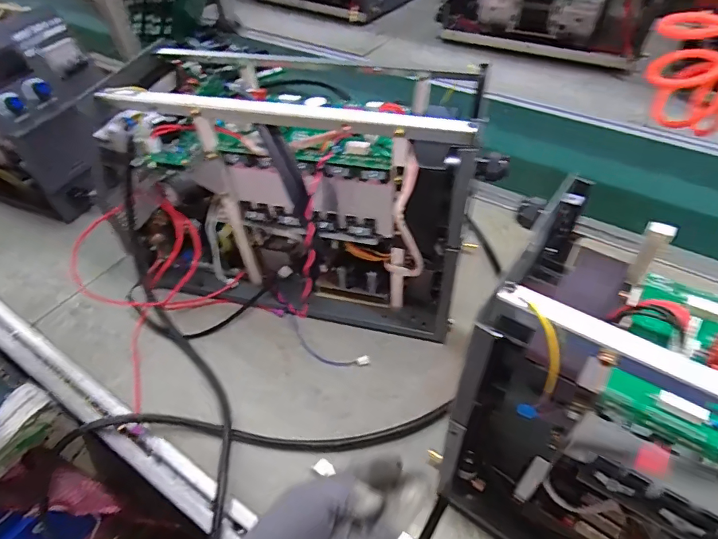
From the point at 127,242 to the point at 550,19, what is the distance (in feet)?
3.561

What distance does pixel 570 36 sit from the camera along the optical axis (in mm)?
1091

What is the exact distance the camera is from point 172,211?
1.856 ft

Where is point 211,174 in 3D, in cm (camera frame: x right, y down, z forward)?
(-23.0, -14.9, 70.1)

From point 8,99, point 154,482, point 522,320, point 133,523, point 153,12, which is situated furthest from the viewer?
point 153,12

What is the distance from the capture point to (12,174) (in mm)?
785

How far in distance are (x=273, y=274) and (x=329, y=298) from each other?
9.0cm

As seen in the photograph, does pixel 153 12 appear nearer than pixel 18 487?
No

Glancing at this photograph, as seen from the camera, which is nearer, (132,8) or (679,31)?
(679,31)

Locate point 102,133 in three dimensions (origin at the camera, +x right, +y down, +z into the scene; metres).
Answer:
(-0.290, -0.153, 0.506)

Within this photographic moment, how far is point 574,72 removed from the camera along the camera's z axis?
3.544 feet

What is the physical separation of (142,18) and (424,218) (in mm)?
1219

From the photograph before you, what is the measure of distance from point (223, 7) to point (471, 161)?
1.198 metres

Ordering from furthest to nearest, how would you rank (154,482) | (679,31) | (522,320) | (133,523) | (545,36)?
(545,36)
(133,523)
(154,482)
(679,31)
(522,320)

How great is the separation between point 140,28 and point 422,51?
801 millimetres

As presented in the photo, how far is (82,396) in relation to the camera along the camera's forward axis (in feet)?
1.912

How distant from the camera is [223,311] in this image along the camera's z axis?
0.672 meters

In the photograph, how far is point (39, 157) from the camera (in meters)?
0.747

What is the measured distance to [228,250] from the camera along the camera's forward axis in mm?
690

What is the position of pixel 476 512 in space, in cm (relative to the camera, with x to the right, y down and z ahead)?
(12.7, 26.3, 48.3)

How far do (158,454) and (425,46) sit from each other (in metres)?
1.135

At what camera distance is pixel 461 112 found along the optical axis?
526 millimetres
